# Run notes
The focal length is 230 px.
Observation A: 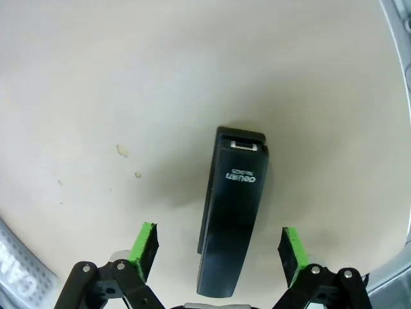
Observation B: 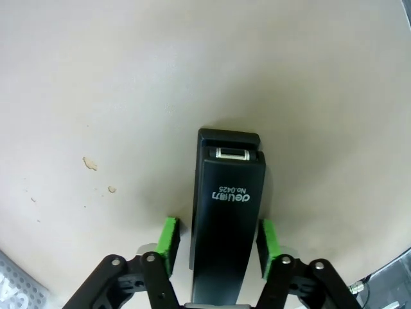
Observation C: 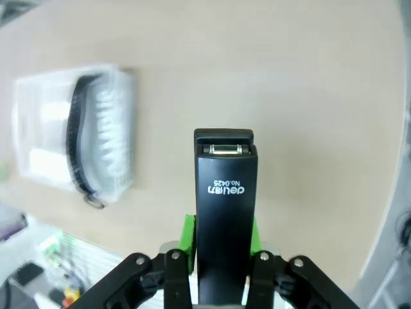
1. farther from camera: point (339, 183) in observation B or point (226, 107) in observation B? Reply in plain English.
I'd go with point (339, 183) in observation B.
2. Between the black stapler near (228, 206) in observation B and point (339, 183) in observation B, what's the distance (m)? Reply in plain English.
Straight line: 0.096 m.
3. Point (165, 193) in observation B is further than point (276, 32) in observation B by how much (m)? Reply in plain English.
That's about 0.048 m.
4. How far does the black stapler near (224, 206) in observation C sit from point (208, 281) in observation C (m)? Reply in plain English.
Around 0.043 m, point to point.
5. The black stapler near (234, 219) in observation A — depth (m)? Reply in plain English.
That's 0.133 m.
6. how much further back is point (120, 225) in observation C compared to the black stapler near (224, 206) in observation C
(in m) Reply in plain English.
by 0.344 m
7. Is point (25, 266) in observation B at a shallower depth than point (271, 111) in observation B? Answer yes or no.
no
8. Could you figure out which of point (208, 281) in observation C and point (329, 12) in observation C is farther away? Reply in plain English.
The farther one is point (329, 12) in observation C.
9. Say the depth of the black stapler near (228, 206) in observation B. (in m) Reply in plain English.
I'd estimate 0.095 m.
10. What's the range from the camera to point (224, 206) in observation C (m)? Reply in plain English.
0.106 m from the camera.
